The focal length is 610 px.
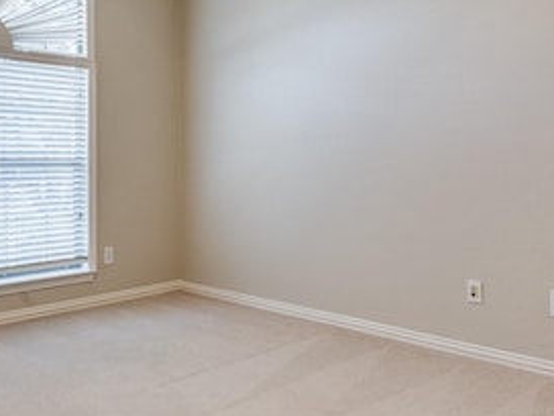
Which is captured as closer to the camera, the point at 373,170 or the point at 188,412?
the point at 188,412

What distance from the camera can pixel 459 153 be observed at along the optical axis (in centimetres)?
348

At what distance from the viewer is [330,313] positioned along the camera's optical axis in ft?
13.1

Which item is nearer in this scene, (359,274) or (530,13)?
(530,13)

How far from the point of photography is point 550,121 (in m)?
3.20

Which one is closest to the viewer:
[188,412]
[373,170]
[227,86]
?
[188,412]

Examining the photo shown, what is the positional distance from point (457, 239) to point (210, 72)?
7.01 ft

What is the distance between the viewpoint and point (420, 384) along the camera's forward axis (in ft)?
10.0

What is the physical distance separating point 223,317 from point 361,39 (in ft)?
6.44

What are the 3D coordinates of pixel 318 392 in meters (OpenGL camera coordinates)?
(0.16, -0.82, -2.88)

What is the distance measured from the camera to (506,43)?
129 inches

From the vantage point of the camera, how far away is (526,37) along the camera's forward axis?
127 inches

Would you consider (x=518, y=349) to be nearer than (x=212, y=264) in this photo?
Yes

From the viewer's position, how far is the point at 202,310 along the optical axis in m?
4.19

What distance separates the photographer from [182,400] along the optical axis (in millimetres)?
2676

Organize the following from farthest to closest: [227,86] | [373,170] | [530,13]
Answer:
[227,86] > [373,170] > [530,13]

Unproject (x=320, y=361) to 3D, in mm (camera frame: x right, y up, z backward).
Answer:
(197, -780, -3288)

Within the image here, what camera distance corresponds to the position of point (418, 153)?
11.8ft

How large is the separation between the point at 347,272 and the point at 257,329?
25.7 inches

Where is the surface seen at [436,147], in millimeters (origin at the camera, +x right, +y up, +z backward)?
(849, 343, -3542)

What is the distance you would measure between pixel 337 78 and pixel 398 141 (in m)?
0.57

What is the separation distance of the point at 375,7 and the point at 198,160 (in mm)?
1743

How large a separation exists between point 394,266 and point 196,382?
1.42 metres
